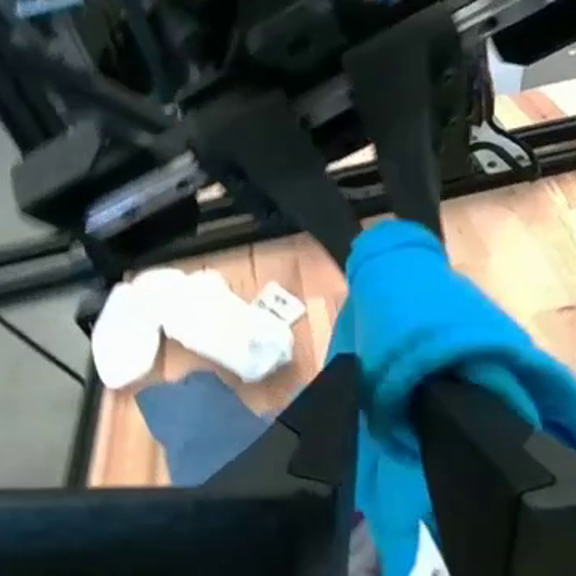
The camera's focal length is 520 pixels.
how far in front of the tool tip is the small white tag at <276, 298>, along the approach
Report lengths in cm. Roughly is fine.

36

What's the left-right separation from the fingertips to the small white tag at <276, 298>, in cm? Roughly is fine. Use signs: + is left.

+7

